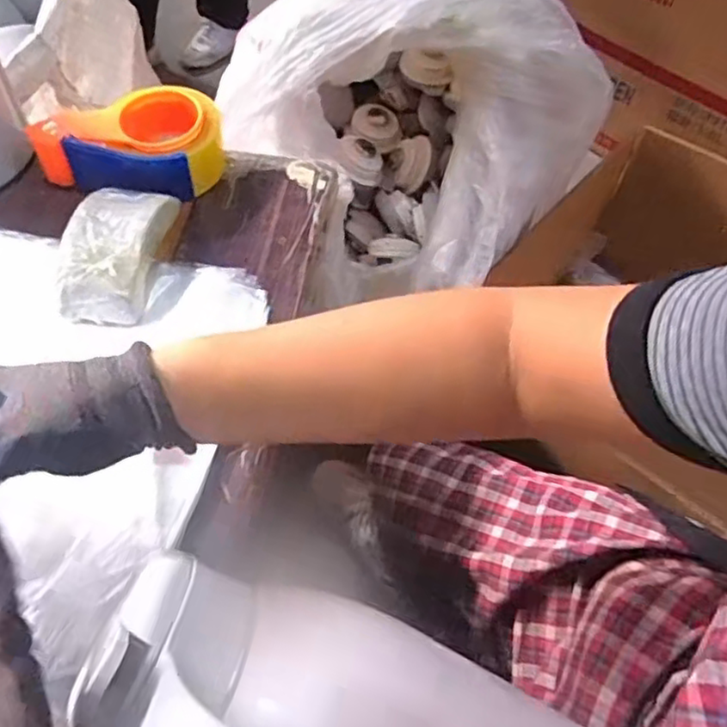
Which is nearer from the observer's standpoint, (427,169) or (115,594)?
(115,594)

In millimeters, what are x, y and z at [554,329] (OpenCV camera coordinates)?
(99, -21, 359)

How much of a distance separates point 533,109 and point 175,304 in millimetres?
481

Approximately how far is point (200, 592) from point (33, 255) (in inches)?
13.87

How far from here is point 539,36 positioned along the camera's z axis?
0.719 meters

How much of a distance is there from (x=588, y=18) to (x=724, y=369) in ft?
4.352

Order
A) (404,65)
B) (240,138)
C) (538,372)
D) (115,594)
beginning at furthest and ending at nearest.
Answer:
(404,65), (240,138), (115,594), (538,372)

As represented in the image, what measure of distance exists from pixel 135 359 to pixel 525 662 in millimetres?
421

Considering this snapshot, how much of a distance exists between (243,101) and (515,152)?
0.317 m

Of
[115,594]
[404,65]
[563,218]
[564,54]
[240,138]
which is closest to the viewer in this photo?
[115,594]

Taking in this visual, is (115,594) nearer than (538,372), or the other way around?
(538,372)

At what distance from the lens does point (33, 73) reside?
26.82 inches

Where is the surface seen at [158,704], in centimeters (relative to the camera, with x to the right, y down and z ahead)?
(-8.3, 13.1, 28.6)

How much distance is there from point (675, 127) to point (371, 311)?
1.391m

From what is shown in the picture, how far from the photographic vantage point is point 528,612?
593mm

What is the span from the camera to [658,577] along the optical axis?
19.96 inches

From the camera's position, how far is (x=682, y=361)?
0.289m

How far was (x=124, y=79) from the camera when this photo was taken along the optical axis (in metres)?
0.848

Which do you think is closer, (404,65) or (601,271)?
(404,65)

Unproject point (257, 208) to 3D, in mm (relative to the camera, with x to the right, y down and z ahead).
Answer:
(-97, -144, 587)

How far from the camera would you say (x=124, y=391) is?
1.085 ft

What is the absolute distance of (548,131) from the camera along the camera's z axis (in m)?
0.758

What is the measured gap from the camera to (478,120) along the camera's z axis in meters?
0.744
